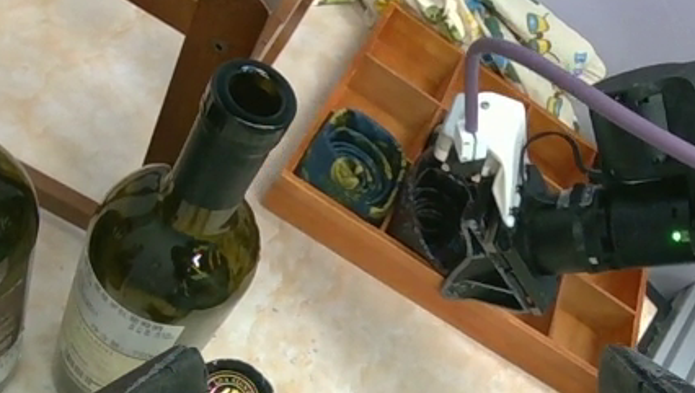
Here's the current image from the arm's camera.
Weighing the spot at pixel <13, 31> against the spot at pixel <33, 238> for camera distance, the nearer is the spot at pixel <33, 238>.
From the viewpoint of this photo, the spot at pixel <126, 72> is 58.9cm away.
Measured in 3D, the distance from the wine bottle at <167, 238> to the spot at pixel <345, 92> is 39.2cm.
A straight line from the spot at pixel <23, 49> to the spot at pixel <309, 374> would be 32.4cm long.
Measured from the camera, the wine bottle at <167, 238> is 29.1cm away.
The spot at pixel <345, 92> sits 66.0cm from the camera.
